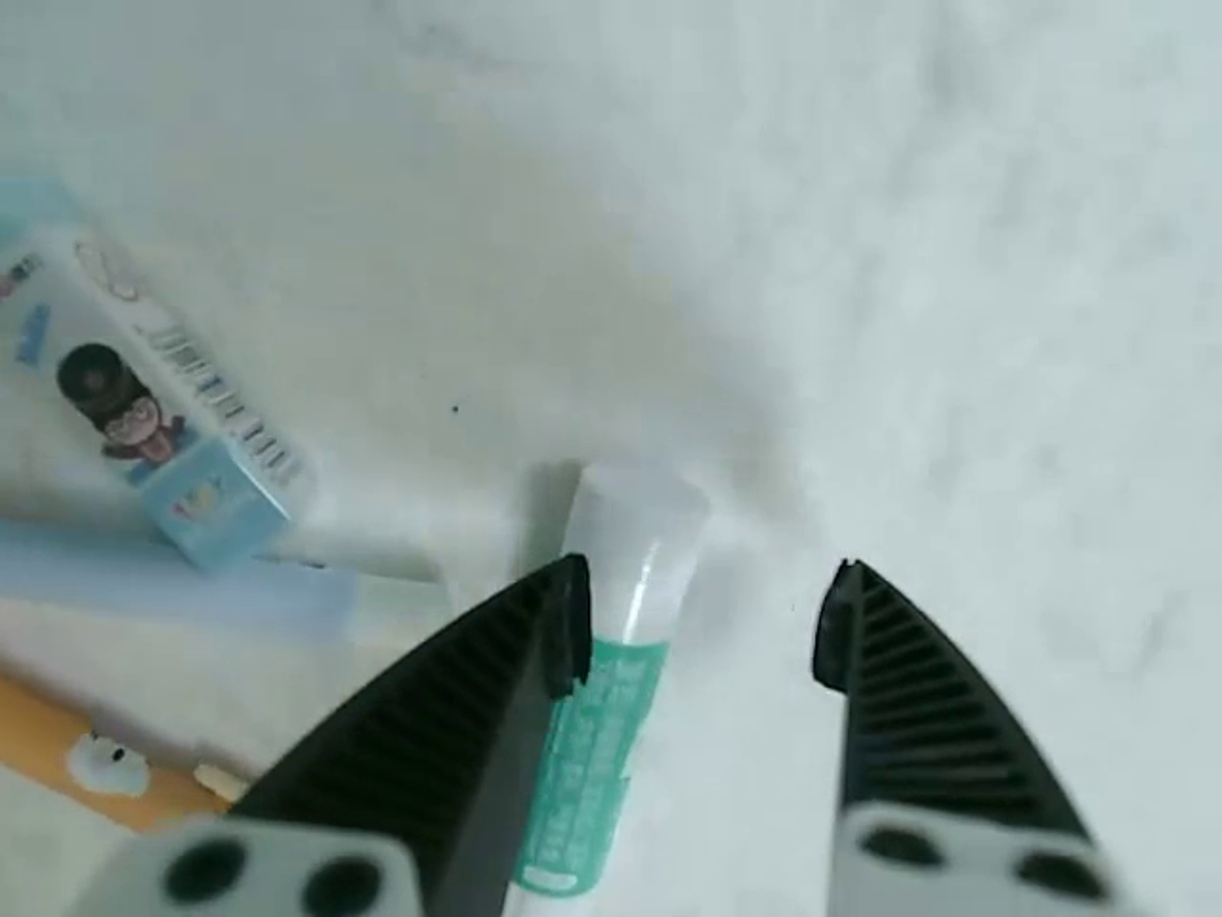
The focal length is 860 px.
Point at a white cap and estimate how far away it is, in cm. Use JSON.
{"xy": [638, 516], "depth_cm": 13.0}
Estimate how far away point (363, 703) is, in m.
0.10
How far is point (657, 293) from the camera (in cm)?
12.6
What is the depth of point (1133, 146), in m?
0.12
